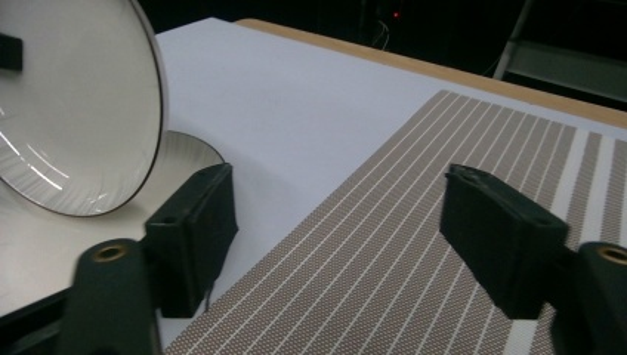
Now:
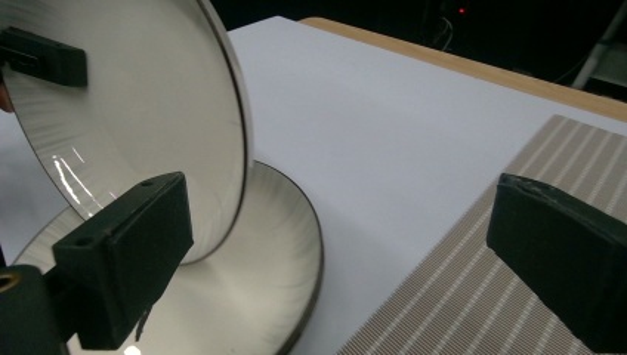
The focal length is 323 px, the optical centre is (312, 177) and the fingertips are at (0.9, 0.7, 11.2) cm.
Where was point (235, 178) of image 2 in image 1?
[152, 141]
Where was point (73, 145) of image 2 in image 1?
[1, 122]
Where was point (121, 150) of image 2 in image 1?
[50, 123]
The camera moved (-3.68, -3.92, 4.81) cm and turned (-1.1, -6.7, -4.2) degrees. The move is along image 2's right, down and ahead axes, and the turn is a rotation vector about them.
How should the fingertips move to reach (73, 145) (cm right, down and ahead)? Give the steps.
Match in image 1: (1, 122)
Lens distortion: small
Corrected for the turn = (1, 122) rotated by (1.1, 6.7, 4.2) degrees = (70, 102)
Parallax in y = 102 - 145 = -43 px
Pixels from centre = 102 - 177 = -75 px
Depth = (focal length · move down - pixels from centre · move ahead) / parallax = (323 · (-3.92) - (-75) · 4.81) / (-43) = (-1266.16 - (-360.75)) / (-43) = -905.41 / (-43) = 21.1 cm
Right of the camera ≈ -15.9 cm
Down from the camera ≈ -2.1 cm
Offset = (right, down, depth) - fingertips = (-15.9, -2.1, 21.1) - (0.9, 0.7, 11.2) = (-16.8, -2.8, 9.9) cm
Would the fingertips close on that exact spot? no
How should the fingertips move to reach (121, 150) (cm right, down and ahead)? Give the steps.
Match in image 1: (50, 123)
Lens distortion: small
Corrected for the turn = (50, 123) rotated by (1.1, 6.7, 4.2) degrees = (111, 105)
Parallax in y = 105 - 150 = -45 px
Pixels from centre = 105 - 177 = -72 px
Depth = (focal length · move down - pixels from centre · move ahead) / parallax = (323 · (-3.92) - (-72) · 4.81) / (-45) = (-1266.16 - (-346.32)) / (-45) = -919.84 / (-45) = 20.4 cm
Right of the camera = (x - centre x) · depth / focal length = (121 - 312) · 20.4 / 323 = -12.1 cm
Down from the camera = (y - centre y) · depth / focal length = (150 - 177) · 20.4 / 323 = -1.7 cm
Offset = (right, down, depth) - fingertips = (-12.1, -1.7, 20.4) - (0.9, 0.7, 11.2) = (-13.0, -2.4, 9.2) cm
Would the fingertips close on that exact spot? no
